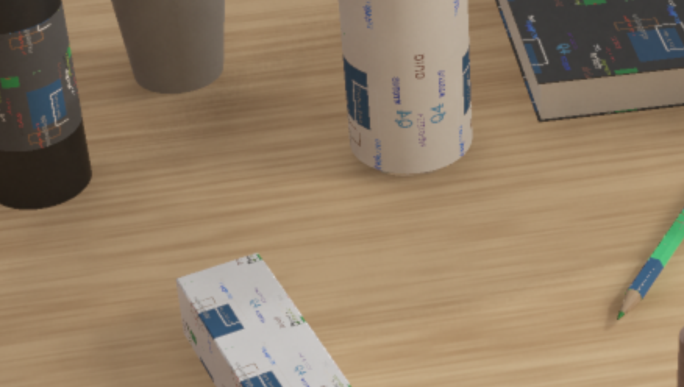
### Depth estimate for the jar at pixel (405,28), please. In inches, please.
approx. 37.9 inches

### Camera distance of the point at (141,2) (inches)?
approx. 42.2 inches

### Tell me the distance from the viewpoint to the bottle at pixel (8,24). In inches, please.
approx. 37.6 inches

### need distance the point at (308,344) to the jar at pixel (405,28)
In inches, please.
approx. 7.8 inches

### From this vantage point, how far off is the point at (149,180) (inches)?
approx. 41.0 inches

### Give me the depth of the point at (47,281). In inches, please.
approx. 38.2 inches

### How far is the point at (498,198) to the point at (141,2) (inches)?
approx. 9.7 inches

